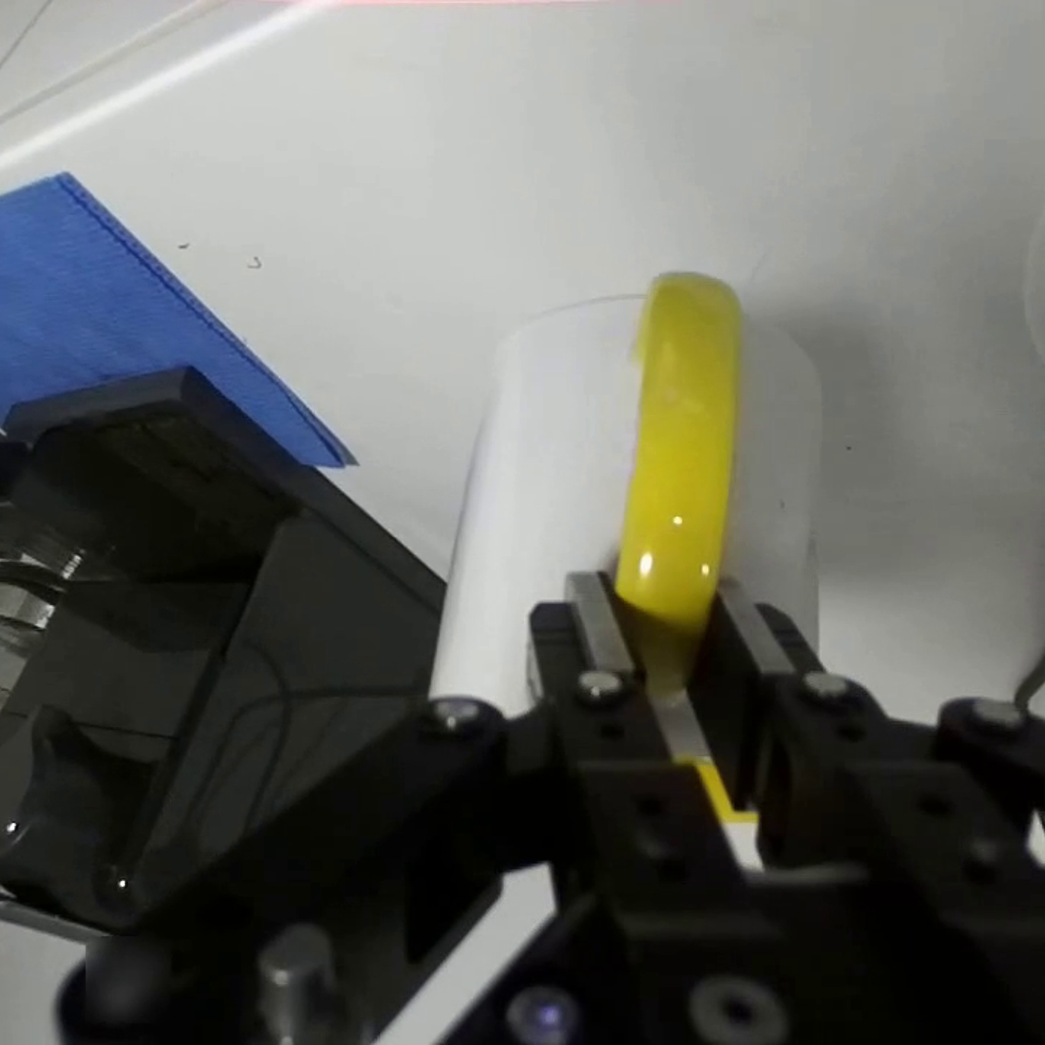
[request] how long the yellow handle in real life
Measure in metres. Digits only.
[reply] 0.07
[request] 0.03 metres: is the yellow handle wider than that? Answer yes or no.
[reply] no
